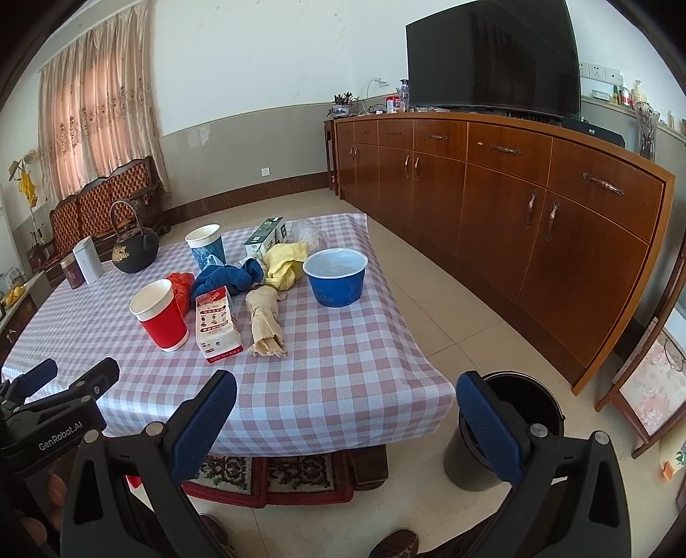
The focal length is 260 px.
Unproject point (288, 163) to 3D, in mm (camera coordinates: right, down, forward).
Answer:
(-598, -1384, 2471)

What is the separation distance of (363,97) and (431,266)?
1996 millimetres

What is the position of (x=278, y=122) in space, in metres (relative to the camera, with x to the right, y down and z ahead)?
(-0.675, -1.741, 2.180)

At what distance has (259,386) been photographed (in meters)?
0.255

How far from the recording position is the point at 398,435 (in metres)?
0.286

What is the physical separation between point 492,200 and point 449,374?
2.108 ft

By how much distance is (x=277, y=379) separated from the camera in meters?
0.263

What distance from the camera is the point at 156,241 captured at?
0.543 metres

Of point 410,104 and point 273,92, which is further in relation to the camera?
point 273,92

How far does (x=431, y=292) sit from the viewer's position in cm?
111.9

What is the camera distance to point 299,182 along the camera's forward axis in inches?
103.18

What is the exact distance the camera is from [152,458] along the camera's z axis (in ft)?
0.162

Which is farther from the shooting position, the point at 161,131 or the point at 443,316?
the point at 161,131

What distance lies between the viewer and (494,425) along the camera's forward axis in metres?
0.071

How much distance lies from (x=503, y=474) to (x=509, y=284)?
990 mm

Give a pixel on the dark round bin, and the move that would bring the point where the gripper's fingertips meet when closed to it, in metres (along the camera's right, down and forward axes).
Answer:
(533,400), offset (0.421, 0.199, 0.319)

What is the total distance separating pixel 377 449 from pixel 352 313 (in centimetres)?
27.1
